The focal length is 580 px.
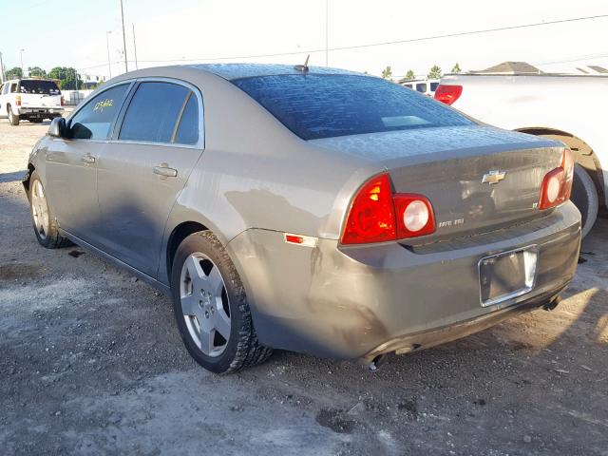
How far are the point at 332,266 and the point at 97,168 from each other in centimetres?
224

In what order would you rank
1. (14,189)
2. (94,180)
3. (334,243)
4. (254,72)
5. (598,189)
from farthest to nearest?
(14,189) > (598,189) > (94,180) > (254,72) > (334,243)

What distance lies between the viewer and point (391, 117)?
303 centimetres

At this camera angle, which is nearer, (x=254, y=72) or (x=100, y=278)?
(x=254, y=72)

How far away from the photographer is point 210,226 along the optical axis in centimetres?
276

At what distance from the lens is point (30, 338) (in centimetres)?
341

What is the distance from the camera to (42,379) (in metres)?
2.94

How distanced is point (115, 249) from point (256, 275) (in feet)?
5.38

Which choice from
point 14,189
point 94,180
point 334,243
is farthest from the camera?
point 14,189

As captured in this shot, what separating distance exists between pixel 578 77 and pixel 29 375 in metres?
4.60

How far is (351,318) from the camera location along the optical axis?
2279 mm

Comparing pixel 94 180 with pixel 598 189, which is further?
pixel 598 189

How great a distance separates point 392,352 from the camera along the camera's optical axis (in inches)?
96.0

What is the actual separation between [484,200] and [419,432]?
3.37ft

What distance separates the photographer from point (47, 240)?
5184 millimetres

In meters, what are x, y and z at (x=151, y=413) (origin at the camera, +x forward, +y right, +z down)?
(2.62, -0.69, 0.84)

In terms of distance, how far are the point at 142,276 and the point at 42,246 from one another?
2.28 m

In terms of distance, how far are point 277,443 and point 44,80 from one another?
2549 centimetres

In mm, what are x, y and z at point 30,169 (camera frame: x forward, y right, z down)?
(5289, -2495, -534)

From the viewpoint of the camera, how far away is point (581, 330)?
3475 millimetres

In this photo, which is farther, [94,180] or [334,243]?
[94,180]

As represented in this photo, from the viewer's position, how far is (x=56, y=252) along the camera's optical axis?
521 centimetres

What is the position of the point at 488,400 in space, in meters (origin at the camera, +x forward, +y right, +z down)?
(2.70, 0.86, 0.80)
